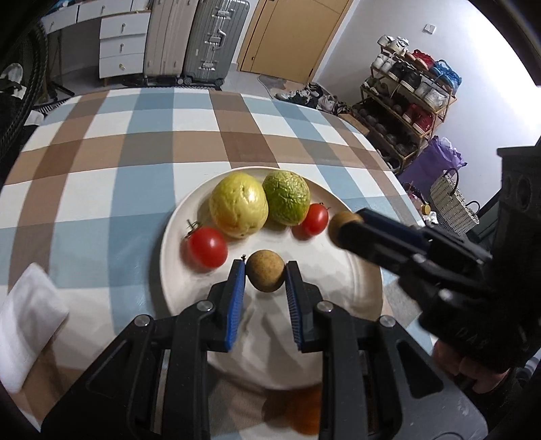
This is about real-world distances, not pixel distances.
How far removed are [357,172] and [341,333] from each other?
0.32 meters

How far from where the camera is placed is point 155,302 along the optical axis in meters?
0.13

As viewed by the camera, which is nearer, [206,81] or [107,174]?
[107,174]

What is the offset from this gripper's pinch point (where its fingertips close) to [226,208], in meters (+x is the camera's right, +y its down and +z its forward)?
(-0.028, -0.038, 0.018)

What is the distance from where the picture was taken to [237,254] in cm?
17.0

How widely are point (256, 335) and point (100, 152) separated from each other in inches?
9.94

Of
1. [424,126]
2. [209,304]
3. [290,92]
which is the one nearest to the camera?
[209,304]

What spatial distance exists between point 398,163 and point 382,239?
1.58 metres

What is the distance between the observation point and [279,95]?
149.5 cm

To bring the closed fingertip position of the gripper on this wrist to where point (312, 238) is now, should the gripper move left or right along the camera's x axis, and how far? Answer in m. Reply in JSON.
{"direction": "right", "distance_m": 0.048}

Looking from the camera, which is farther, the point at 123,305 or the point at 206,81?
the point at 206,81

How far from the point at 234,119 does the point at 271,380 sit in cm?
32.5

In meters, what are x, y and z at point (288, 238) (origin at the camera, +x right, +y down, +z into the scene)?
(0.023, 0.025, 0.197)

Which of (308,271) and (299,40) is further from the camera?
(299,40)

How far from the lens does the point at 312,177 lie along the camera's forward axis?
27.4 centimetres

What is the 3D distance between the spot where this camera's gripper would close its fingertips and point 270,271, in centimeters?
1.5

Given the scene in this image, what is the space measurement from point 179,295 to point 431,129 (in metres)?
1.63

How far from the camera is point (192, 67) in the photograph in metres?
1.16

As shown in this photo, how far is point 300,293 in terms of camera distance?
0.298ft

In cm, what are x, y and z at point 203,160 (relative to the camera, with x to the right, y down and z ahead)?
(-7.0, -5.9, 22.6)

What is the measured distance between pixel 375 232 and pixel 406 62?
167.2 centimetres

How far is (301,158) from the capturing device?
29.2 centimetres

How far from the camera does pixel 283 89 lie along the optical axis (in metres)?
1.79

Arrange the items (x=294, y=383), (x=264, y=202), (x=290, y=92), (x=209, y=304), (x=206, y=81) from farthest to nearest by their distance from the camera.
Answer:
(x=290, y=92)
(x=206, y=81)
(x=264, y=202)
(x=294, y=383)
(x=209, y=304)

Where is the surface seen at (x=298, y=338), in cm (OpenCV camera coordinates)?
(1.3, 5.0, 7.2)

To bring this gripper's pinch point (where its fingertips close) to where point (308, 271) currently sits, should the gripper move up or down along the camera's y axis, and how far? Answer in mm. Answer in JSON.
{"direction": "down", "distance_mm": 20}

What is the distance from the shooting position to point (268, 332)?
0.460 feet
